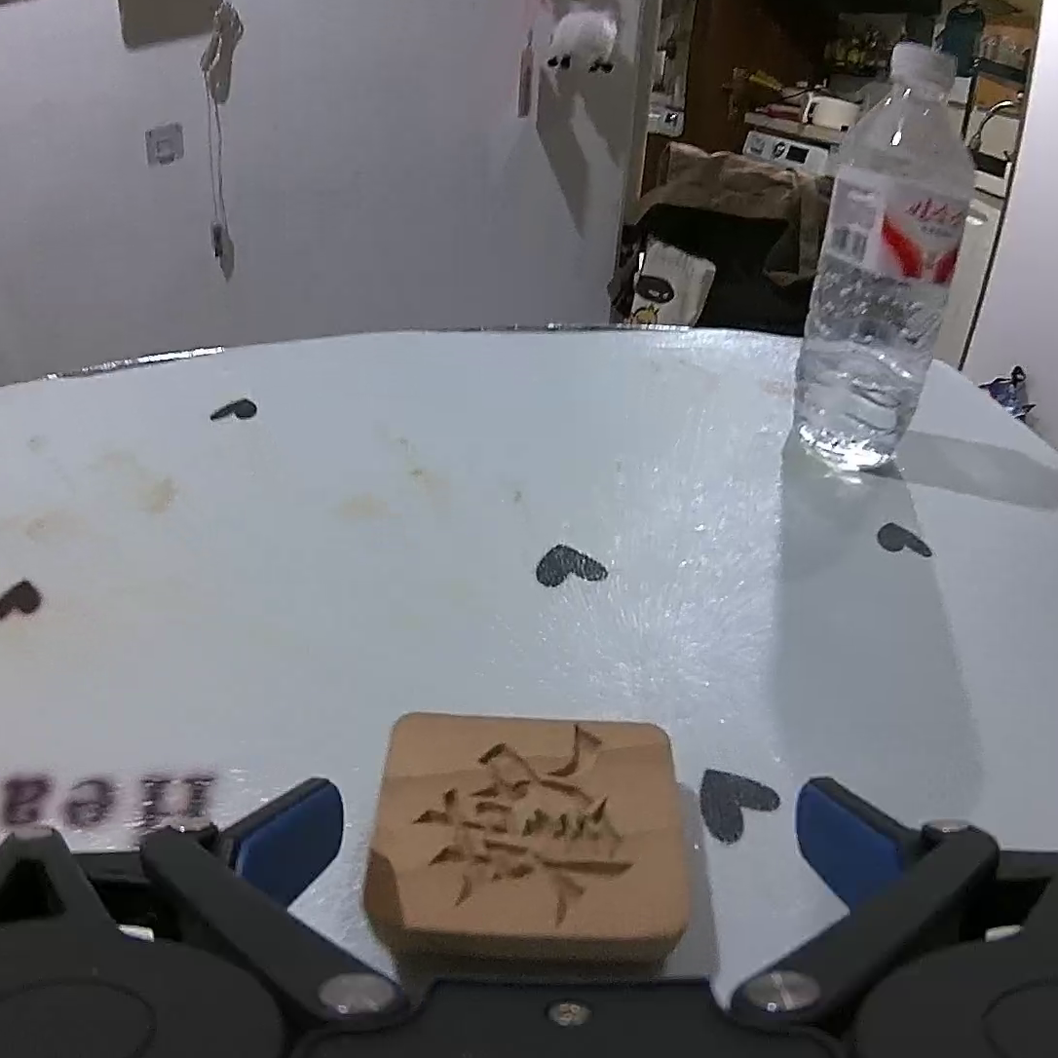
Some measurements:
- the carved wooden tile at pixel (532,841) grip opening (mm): 77
